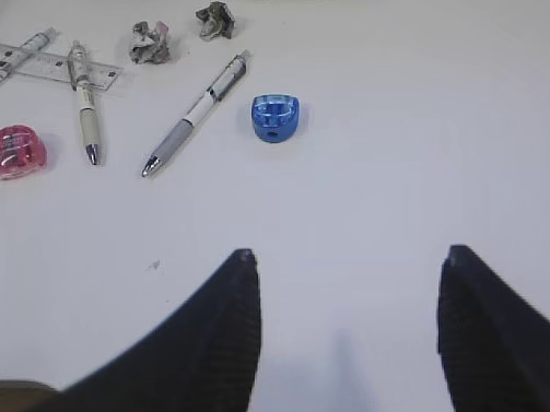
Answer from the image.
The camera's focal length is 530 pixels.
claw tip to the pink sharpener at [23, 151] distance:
36.9 cm
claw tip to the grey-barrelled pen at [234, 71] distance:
36.8 cm
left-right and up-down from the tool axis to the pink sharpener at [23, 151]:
left 23.3 cm, down 9.3 cm
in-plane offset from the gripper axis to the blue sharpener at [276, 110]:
left 5.1 cm, down 7.5 cm
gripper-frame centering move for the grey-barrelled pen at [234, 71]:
left 9.0 cm, down 5.7 cm
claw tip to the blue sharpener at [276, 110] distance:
31.6 cm
